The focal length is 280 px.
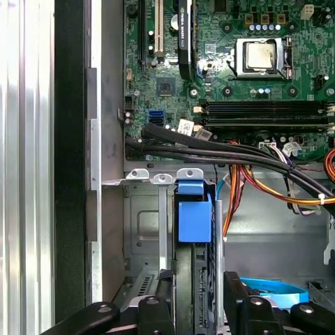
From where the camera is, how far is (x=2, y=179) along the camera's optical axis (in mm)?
355

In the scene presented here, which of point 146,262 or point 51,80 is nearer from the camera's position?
point 146,262

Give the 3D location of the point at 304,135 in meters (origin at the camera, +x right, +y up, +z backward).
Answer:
(0.157, 0.036, -0.306)

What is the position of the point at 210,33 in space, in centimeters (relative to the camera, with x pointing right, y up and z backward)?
(5.0, 15.6, -31.9)

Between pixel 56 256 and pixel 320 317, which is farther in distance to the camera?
pixel 56 256

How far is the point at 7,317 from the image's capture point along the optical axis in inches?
13.83

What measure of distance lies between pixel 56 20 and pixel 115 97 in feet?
0.42

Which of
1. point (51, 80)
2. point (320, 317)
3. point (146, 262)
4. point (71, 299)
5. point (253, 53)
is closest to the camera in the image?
point (320, 317)

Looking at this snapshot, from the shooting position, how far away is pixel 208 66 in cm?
31.7

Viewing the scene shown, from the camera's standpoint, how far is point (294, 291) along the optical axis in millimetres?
195

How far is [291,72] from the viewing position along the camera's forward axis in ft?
1.00

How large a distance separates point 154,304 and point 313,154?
0.27 meters

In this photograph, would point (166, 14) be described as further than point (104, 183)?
Yes

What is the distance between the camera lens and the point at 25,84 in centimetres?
35.6

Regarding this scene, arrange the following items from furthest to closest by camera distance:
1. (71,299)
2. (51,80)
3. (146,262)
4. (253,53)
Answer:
(51,80) → (146,262) → (253,53) → (71,299)

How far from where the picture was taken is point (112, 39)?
27.4 centimetres

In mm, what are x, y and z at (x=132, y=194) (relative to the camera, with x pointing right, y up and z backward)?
(-42, -33, -337)

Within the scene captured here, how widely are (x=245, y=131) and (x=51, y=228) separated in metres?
0.26

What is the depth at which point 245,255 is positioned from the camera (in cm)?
32.4

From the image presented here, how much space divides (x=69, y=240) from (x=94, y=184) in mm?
37

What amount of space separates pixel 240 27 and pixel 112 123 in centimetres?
18.5

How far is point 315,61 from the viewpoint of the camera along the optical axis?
30.8 cm

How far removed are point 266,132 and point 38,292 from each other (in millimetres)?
335
